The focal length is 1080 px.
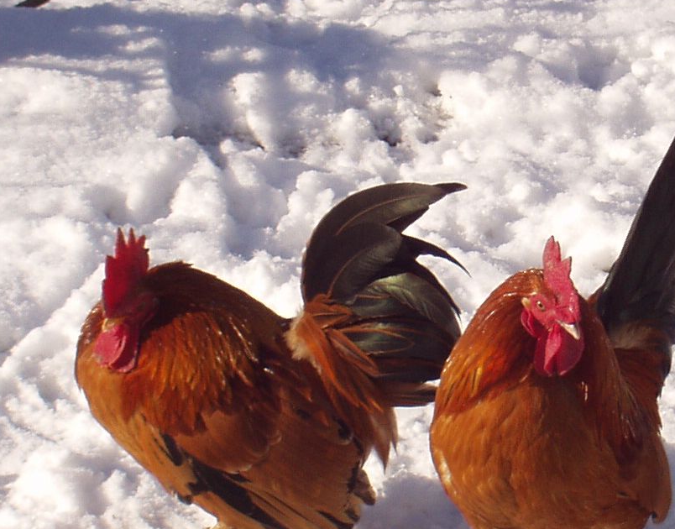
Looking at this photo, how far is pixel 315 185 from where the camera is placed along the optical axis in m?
4.69

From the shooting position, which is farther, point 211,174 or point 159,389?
point 211,174

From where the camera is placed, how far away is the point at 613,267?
330 cm

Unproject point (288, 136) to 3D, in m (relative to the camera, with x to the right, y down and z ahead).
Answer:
(-0.22, -0.58, 5.04)

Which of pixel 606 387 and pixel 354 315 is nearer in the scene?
pixel 606 387

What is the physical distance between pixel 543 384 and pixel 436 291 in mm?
844

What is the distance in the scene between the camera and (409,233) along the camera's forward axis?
15.1ft

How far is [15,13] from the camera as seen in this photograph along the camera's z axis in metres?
5.38

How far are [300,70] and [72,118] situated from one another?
1.07 metres

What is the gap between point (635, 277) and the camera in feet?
10.7

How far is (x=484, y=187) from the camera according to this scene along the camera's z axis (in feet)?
15.3

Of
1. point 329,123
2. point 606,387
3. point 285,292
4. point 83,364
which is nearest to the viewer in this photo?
point 606,387

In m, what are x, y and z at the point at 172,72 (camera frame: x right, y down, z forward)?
(-0.77, -0.90, 5.24)

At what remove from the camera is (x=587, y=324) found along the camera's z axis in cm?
264

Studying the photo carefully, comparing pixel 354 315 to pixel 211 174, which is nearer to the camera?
pixel 354 315

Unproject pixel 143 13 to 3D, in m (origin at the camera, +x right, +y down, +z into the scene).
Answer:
(-0.94, -1.23, 5.49)

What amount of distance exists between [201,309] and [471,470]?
95 centimetres

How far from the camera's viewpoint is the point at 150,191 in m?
4.69

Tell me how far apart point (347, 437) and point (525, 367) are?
79 cm

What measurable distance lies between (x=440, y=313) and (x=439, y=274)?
0.98m

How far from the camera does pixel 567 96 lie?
5.02 m

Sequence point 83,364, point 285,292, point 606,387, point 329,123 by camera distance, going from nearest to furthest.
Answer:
point 606,387 < point 83,364 < point 285,292 < point 329,123

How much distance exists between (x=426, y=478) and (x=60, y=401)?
1325mm
